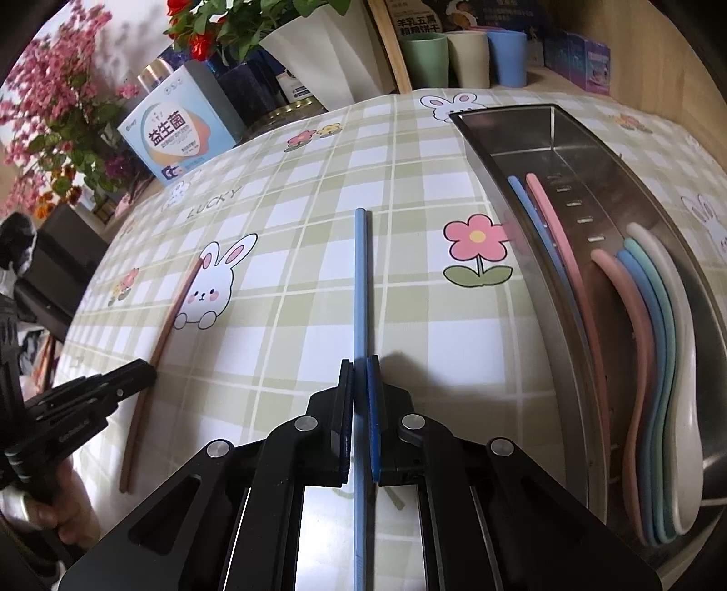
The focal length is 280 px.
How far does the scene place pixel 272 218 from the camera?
0.744 ft

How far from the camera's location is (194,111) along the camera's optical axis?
1.307 feet

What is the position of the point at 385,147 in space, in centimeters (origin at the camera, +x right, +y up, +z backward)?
(2.5, 14.4, -23.5)

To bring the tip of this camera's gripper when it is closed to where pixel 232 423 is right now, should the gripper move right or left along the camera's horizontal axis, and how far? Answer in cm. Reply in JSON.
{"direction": "left", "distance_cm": 7.2}

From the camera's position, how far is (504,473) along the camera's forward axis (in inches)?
2.07

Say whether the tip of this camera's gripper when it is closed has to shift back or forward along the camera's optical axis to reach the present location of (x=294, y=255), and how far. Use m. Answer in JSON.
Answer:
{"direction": "forward", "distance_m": 0.062}

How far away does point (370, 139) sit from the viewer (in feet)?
0.832

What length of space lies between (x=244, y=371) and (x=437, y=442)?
0.407 feet

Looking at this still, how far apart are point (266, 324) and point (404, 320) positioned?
8.4 cm

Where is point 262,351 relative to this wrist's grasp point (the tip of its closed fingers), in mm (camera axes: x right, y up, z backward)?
(-58, 8, -27)

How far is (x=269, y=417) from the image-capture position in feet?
0.436

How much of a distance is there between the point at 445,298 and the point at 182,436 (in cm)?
18.3

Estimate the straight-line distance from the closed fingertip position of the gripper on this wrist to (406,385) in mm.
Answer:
22

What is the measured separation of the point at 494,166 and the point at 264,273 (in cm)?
16.2

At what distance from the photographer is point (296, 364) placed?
0.145 meters

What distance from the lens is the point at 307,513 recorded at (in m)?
0.101

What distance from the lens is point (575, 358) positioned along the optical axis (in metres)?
0.068

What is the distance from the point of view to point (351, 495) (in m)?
0.101

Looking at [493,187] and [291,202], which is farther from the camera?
[291,202]

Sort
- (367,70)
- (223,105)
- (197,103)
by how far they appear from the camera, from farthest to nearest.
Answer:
(223,105), (197,103), (367,70)

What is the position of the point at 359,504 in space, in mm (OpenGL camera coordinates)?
(0, -85, -97)

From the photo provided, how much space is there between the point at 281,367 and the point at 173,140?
2.043 ft

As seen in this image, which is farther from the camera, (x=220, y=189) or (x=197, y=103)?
(x=197, y=103)

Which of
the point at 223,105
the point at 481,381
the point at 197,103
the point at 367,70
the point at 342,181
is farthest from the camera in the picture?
the point at 223,105

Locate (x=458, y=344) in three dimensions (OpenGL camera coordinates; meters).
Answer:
(0.046, -0.020, -0.123)

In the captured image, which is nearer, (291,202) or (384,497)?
(384,497)

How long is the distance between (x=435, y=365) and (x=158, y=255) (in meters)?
0.344
